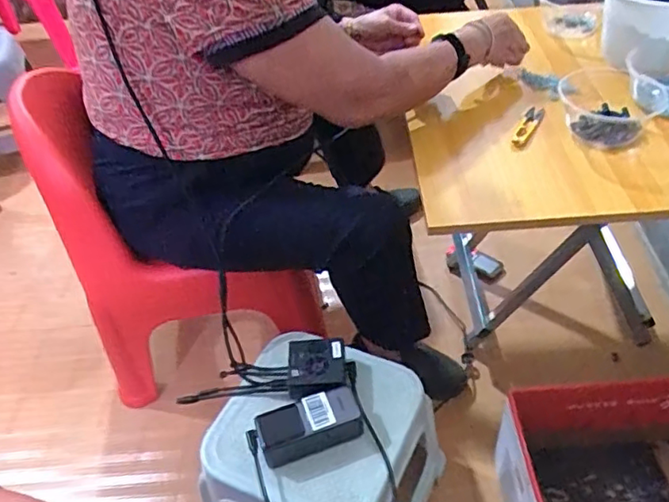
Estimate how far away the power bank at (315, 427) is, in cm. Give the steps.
Opposite edges: (258, 443), (359, 406)
True size ≈ 13.8 cm
Apparent size = √((359 − 258)² + (443 − 406)²) = 108 px
Focal length ≈ 590 px
Distance = focal length × true size ÷ apparent size = 590 × 13.8 ÷ 108 = 75.4 cm
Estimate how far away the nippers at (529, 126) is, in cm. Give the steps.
Opposite edges: (540, 108), (514, 148)
True size ≈ 7.0 cm
Apparent size = √((540 − 514)² + (148 − 108)²) = 48 px
Distance = focal length × true size ÷ apparent size = 590 × 7.0 ÷ 48 = 86.0 cm
